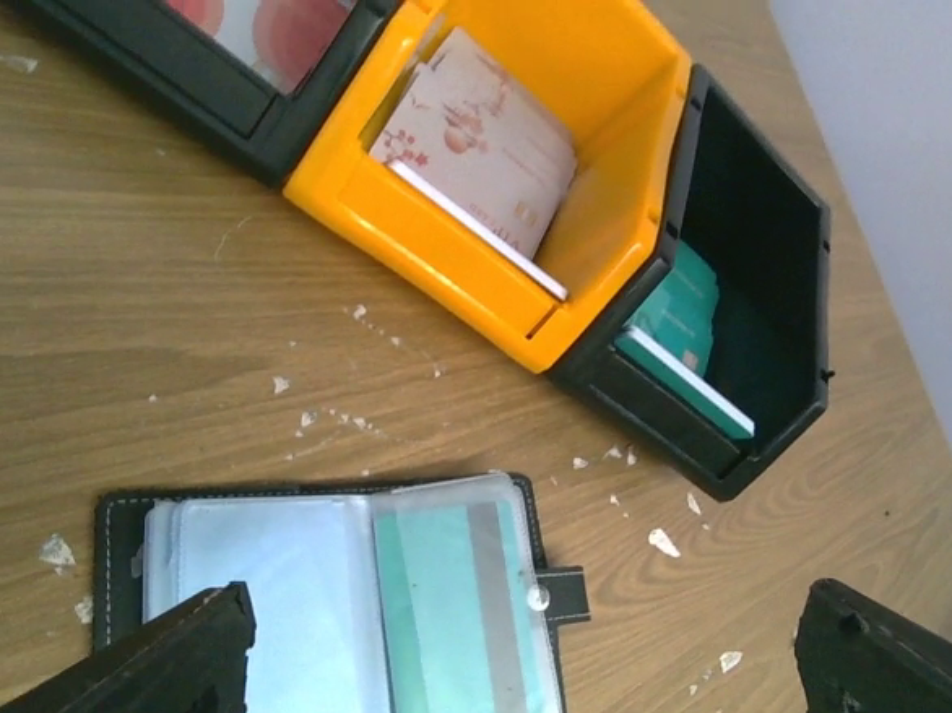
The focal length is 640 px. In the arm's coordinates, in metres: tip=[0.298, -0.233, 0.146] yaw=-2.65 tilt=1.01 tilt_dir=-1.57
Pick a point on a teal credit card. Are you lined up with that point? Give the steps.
Teal credit card: pixel (475, 689)
Going straight down, the gripper lands at: (273, 645)
Gap right in the picture ≈ 0.073 m
Gap up in the picture ≈ -0.014 m
Picture right, in the arm's axes = (cos(yaw), sin(yaw)) = (cos(-2.65), sin(-2.65)) = (-0.882, -0.472)
Picture up, in the arm's axes = (-sin(yaw), cos(yaw)) = (0.472, -0.882)
Move = gap right × picture right + gap up × picture up = 0.073 × (-0.882, -0.472) + (-0.014) × (0.472, -0.882) = (-0.071, -0.022) m
Target = tip + move = (0.298, -0.233) + (-0.071, -0.022) = (0.227, -0.255) m
Distance to move = √((-0.071)² + (-0.022)²) = 0.074 m
Lined up (within 0.02 m)? 0.074 ≥ 0.02, so no
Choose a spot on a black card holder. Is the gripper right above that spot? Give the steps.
Black card holder: pixel (121, 512)
Going straight down, the gripper lands at: (273, 645)
Gap right in the picture ≈ -0.046 m
Gap up in the picture ≈ 0.035 m
Picture right, in the arm's axes = (cos(yaw), sin(yaw)) = (cos(-2.65), sin(-2.65)) = (-0.882, -0.472)
Picture up, in the arm's axes = (-sin(yaw), cos(yaw)) = (0.472, -0.882)
Move = gap right × picture right + gap up × picture up = -0.046 × (-0.882, -0.472) + 0.035 × (0.472, -0.882) = (0.057, -0.009) m
Target = tip + move = (0.298, -0.233) + (0.057, -0.009) = (0.355, -0.242) m
Distance to move = √(0.057² + (-0.009)²) = 0.058 m
Lined up (within 0.02 m)? 0.058 ≥ 0.02, so no
